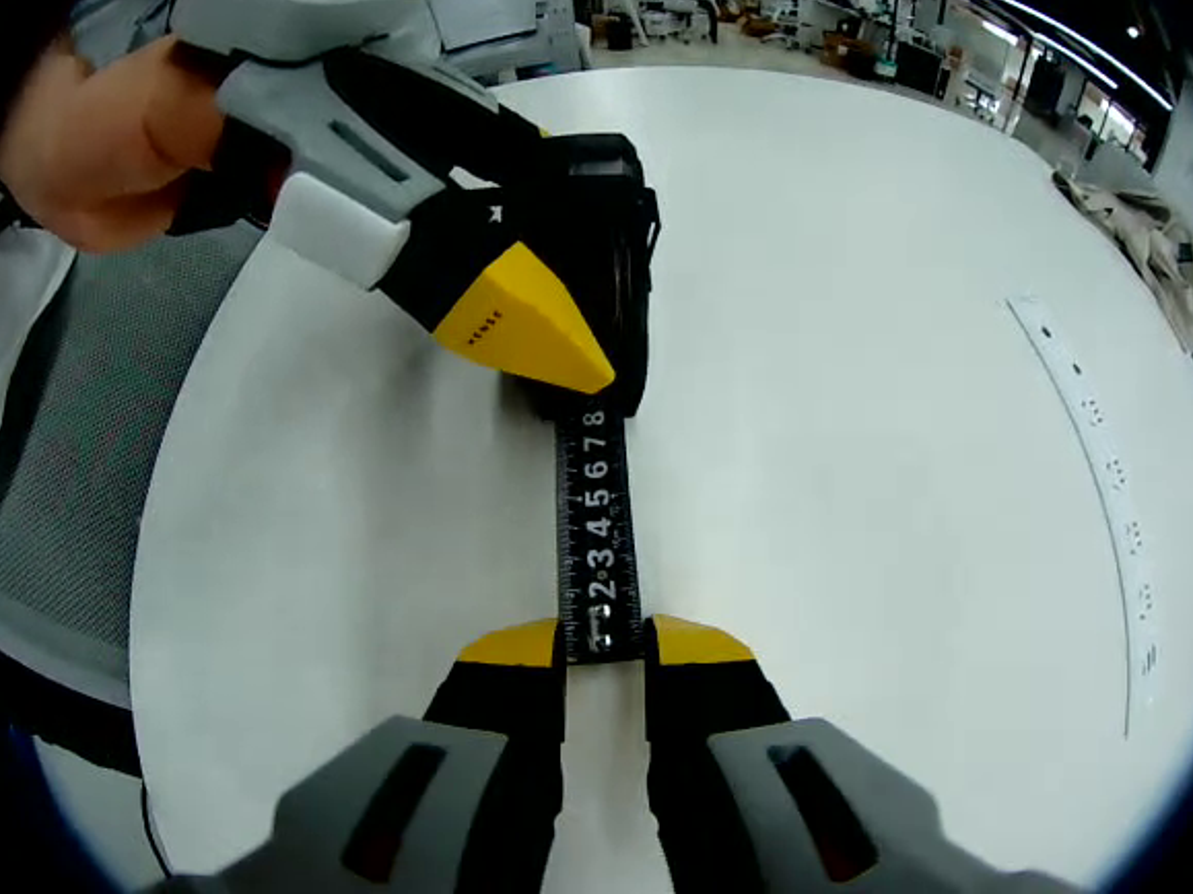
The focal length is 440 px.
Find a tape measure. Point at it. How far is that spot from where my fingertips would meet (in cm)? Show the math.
Where the fingertips would meet: at (622, 613), depth ≈ 12.5 cm
Tape measure: at (594, 524), depth ≈ 12.6 cm
Forward = object depth − fingertip depth = 12.6 − 12.5 = 0.1 cm
Right of the fingertips ≈ -0.9 cm
Down from the fingertips ≈ -2.9 cm
Distance = √(forward² + right² + down²) = √(0.1² + (-0.9)² + (-2.9)²) = 3.0 cm
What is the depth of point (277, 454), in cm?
16.6
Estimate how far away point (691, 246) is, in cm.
21.3
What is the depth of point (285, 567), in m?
0.137
